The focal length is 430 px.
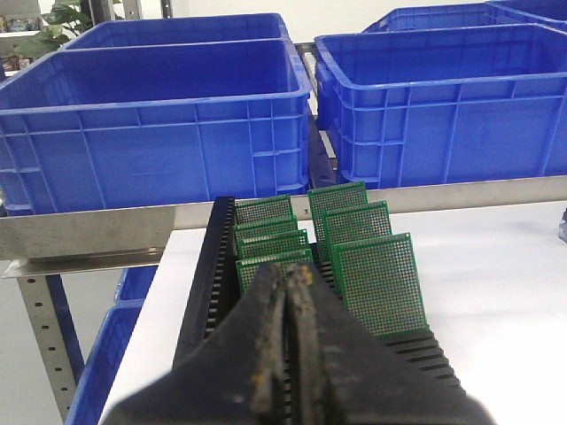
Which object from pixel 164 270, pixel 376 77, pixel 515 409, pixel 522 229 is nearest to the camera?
pixel 515 409

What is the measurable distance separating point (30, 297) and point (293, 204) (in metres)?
0.517

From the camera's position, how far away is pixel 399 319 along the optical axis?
1.094 ft

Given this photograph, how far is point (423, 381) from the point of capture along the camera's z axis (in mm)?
63

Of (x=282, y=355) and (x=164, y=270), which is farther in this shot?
(x=164, y=270)

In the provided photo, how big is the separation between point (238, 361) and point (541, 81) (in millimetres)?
595

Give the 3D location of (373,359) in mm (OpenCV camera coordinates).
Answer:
(14, 26, 69)

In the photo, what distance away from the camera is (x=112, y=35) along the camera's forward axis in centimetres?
105.3

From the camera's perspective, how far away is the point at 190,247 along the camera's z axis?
547mm

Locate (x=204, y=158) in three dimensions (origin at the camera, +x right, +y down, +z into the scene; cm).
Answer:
(-10.4, -4.5, 56.5)

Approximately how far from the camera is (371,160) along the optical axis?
585 millimetres

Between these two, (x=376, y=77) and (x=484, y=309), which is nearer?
(x=484, y=309)

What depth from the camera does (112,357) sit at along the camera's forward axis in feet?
3.120

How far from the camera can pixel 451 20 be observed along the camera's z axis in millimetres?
1713

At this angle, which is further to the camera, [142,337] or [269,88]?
[269,88]

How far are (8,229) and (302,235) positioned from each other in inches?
17.53

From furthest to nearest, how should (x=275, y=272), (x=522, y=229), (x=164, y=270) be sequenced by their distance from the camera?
(x=522, y=229)
(x=164, y=270)
(x=275, y=272)

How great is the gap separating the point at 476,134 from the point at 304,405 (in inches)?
22.18

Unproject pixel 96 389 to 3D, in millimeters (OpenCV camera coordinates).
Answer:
(-370, 386, 861)

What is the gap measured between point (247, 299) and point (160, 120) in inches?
18.63

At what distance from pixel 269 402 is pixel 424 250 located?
47.4 centimetres

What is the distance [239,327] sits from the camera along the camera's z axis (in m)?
0.084

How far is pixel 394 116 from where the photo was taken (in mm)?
552
